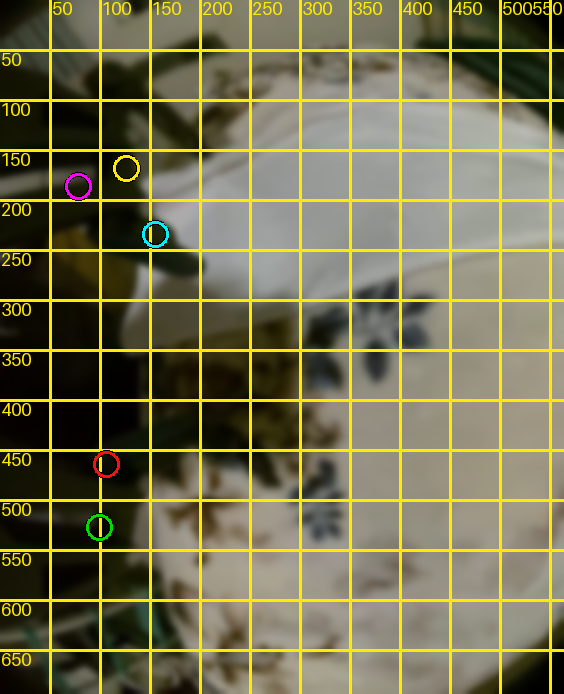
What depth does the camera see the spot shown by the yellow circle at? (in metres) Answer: Looks like 0.063 m.
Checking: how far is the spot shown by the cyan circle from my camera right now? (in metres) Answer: The depth is 0.080 m.
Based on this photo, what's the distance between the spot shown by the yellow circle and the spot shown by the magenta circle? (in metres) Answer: Around 0.029 m.
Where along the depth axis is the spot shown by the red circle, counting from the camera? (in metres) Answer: It's 0.061 m away.
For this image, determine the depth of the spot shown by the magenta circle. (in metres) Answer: I'd estimate 0.042 m.
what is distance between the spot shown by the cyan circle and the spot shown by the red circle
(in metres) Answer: Best guess: 0.075 m.
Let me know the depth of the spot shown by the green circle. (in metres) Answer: The spot shown by the green circle sits about 0.056 m away.
